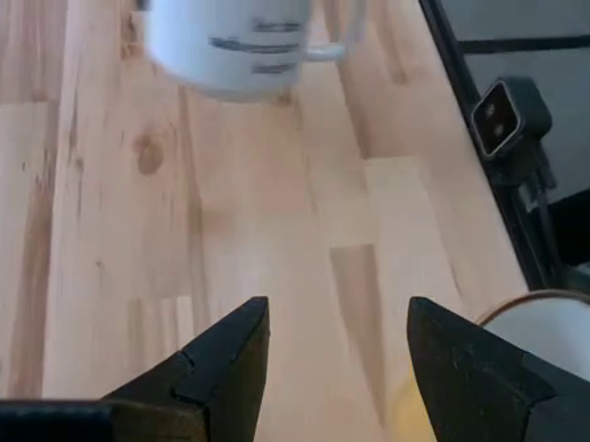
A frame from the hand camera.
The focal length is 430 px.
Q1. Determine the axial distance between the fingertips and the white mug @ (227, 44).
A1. To be level with the white mug @ (227, 44), the gripper must still advance 15.4 cm.

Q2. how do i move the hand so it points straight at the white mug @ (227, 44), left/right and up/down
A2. Getting the TCP in line with the white mug @ (227, 44) takes 5.2 cm to the left and 7.7 cm up.

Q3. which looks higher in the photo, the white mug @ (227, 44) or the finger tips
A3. In the photo, the white mug @ (227, 44) appears higher than the finger tips.

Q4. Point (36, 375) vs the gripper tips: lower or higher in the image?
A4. Point (36, 375) is lower in the image.

